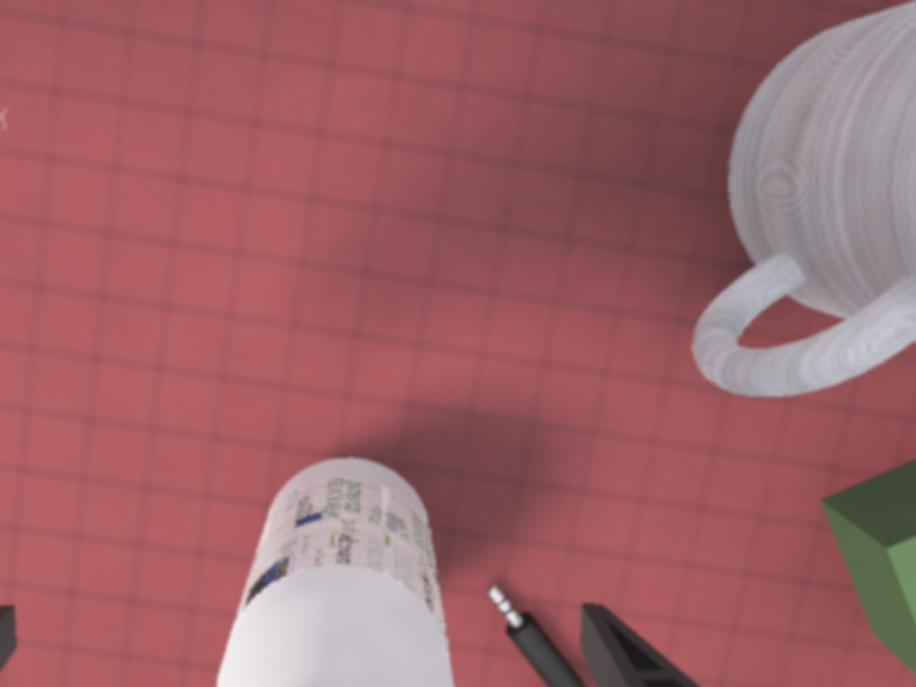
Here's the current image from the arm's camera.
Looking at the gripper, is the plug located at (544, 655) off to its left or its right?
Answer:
Right.
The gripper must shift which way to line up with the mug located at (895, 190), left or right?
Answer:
Right.
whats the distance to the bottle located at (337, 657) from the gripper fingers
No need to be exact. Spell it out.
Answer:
One inch.
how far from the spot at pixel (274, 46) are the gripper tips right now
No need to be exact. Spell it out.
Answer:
Six inches.
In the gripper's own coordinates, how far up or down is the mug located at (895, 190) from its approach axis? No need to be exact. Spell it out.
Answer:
Three inches up.
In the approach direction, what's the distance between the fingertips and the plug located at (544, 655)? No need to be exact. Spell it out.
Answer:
Four inches.
